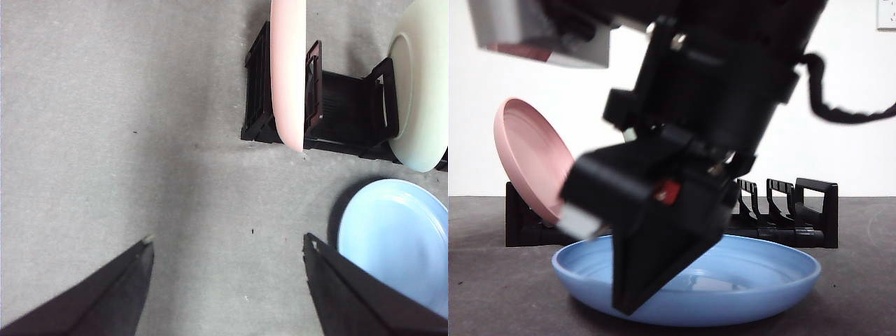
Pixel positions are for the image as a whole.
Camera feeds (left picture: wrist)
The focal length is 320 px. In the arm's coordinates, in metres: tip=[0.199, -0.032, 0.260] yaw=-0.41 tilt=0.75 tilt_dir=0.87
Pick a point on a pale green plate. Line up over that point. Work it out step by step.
Pale green plate: at (420, 84)
Going straight down, the gripper lands at: (174, 272)
Offset right in the image ≈ 0.209 m
Offset up in the image ≈ 0.164 m
Image right, in the arm's axes = (cos(yaw), sin(yaw)) = (cos(-0.41), sin(-0.41)) = (0.917, -0.399)
Image up, in the arm's axes = (-sin(yaw), cos(yaw)) = (0.399, 0.917)
Move = offset right · image right + offset up · image up = 0.209 · (0.917, -0.399) + 0.164 · (0.399, 0.917) = (0.257, 0.067) m
Target = tip + move = (0.199, -0.032) + (0.257, 0.067) = (0.456, 0.035) m
Distance to move = √(0.257² + 0.067²) = 0.266 m
Already lined up (within 0.02 m)? 0.266 ≥ 0.02, so no
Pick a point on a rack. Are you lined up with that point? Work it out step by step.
Rack: at (343, 105)
Going straight down, the gripper lands at: (174, 272)
Offset right in the image ≈ 0.222 m
Offset up in the image ≈ 0.223 m
Image right, in the arm's axes = (cos(yaw), sin(yaw)) = (cos(-0.41), sin(-0.41)) = (0.917, -0.399)
Image up, in the arm's axes = (-sin(yaw), cos(yaw)) = (0.399, 0.917)
Move = offset right · image right + offset up · image up = 0.222 · (0.917, -0.399) + 0.223 · (0.399, 0.917) = (0.293, 0.116) m
Target = tip + move = (0.199, -0.032) + (0.293, 0.116) = (0.492, 0.084) m
Distance to move = √(0.293² + 0.116²) = 0.315 m
Lined up (within 0.02 m)? 0.315 ≥ 0.02, so no
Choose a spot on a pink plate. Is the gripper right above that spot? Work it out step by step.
Pink plate: at (288, 70)
Going straight down, the gripper lands at: (174, 272)
Offset right in the image ≈ 0.069 m
Offset up in the image ≈ 0.148 m
Image right, in the arm's axes = (cos(yaw), sin(yaw)) = (cos(-0.41), sin(-0.41)) = (0.917, -0.399)
Image up, in the arm's axes = (-sin(yaw), cos(yaw)) = (0.399, 0.917)
Move = offset right · image right + offset up · image up = 0.069 · (0.917, -0.399) + 0.148 · (0.399, 0.917) = (0.122, 0.108) m
Target = tip + move = (0.199, -0.032) + (0.122, 0.108) = (0.321, 0.076) m
Distance to move = √(0.122² + 0.108²) = 0.163 m
Lined up (within 0.02 m)? 0.163 ≥ 0.02, so no
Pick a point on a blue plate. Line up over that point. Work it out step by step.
Blue plate: at (395, 238)
Going straight down, the gripper lands at: (174, 272)
Offset right in the image ≈ 0.282 m
Offset up in the image ≈ 0.041 m
Image right, in the arm's axes = (cos(yaw), sin(yaw)) = (cos(-0.41), sin(-0.41)) = (0.917, -0.399)
Image up, in the arm's axes = (-sin(yaw), cos(yaw)) = (0.399, 0.917)
Move = offset right · image right + offset up · image up = 0.282 · (0.917, -0.399) + 0.041 · (0.399, 0.917) = (0.275, -0.075) m
Target = tip + move = (0.199, -0.032) + (0.275, -0.075) = (0.474, -0.107) m
Distance to move = √(0.275² + (-0.075)²) = 0.285 m
Already lined up (within 0.02 m)? 0.285 ≥ 0.02, so no
